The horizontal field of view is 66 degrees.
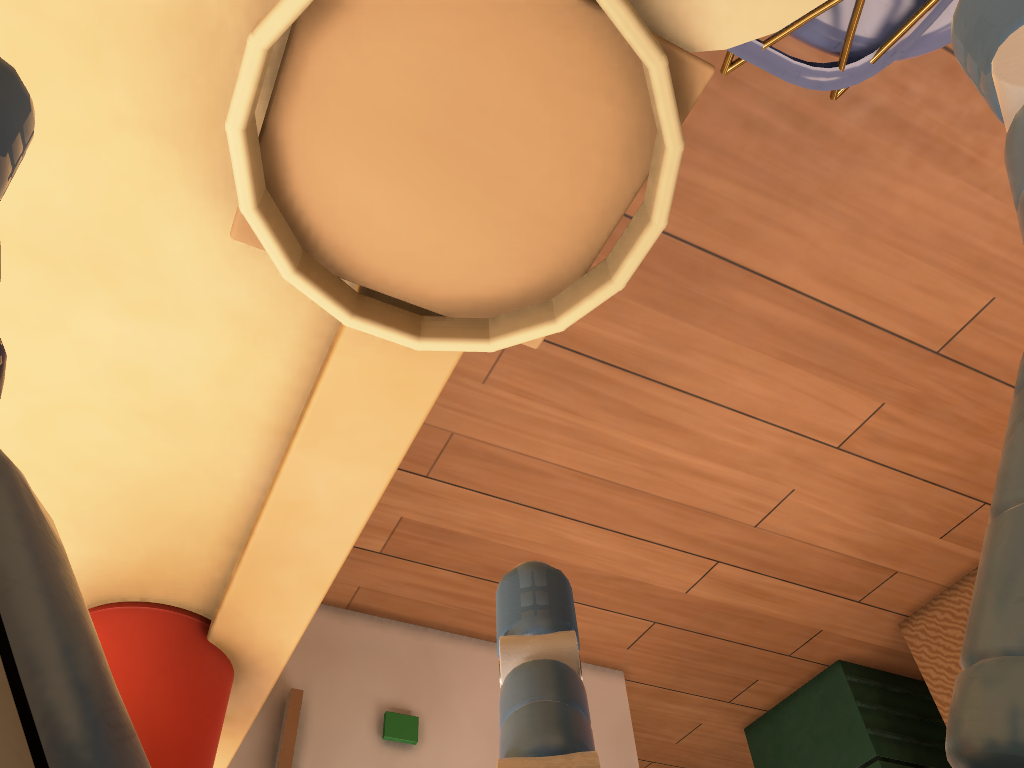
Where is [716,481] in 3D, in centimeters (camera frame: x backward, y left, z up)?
(-171.0, -44.2, -21.1)

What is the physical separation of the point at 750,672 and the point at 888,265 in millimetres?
1355

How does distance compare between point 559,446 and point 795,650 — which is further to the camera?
point 795,650

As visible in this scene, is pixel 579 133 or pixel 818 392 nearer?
pixel 579 133

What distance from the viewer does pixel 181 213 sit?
23.5cm

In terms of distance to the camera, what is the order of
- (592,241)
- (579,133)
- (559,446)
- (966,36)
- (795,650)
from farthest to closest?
(795,650)
(559,446)
(592,241)
(579,133)
(966,36)

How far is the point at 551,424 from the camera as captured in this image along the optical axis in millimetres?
1574

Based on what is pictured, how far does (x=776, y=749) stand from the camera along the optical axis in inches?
91.64

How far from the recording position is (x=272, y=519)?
0.31 m

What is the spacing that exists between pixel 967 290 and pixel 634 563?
924 mm

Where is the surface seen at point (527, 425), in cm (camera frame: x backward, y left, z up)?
(-157.3, -3.1, -8.3)

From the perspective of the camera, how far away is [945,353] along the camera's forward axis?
1.50m

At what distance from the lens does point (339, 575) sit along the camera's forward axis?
186.2 centimetres

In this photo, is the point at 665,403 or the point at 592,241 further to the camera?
the point at 665,403

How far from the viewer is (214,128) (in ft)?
0.72

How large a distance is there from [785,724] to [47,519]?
2608 millimetres

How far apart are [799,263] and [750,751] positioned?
5.644 feet

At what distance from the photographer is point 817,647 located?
217.9 cm

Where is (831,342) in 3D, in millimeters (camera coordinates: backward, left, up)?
(-1472, -595, 77)

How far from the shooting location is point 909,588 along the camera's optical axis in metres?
2.01

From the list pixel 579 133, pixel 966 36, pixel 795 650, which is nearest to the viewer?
pixel 966 36

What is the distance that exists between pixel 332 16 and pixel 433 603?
188.1 centimetres

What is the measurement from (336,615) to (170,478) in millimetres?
1727
